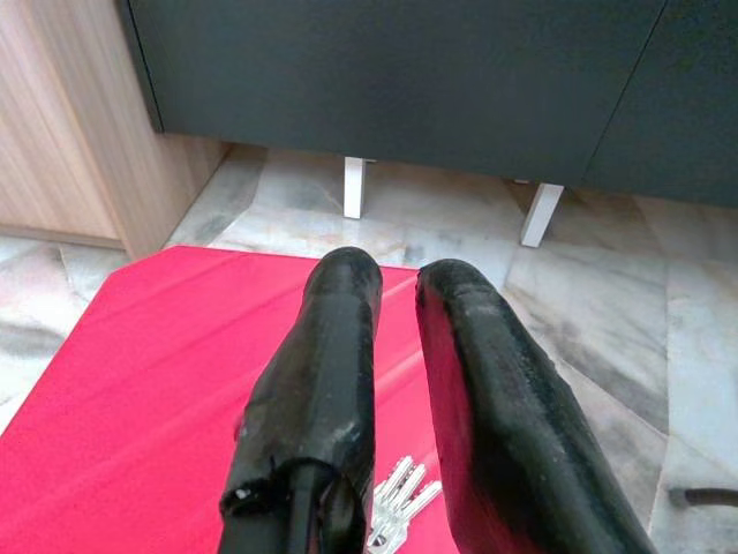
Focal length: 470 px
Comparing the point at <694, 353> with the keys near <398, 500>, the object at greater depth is the point at <694, 353>.
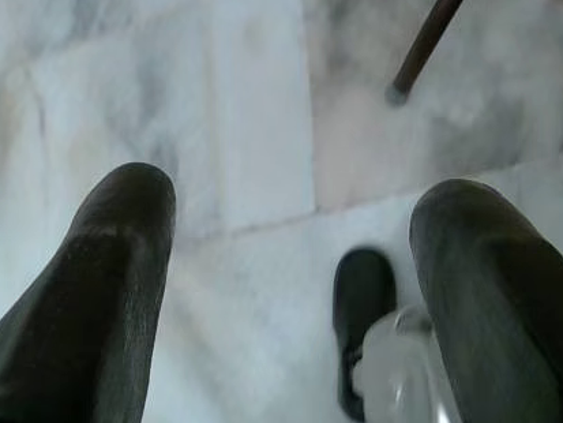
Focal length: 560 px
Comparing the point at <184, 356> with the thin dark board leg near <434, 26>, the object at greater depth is the point at <184, 356>.
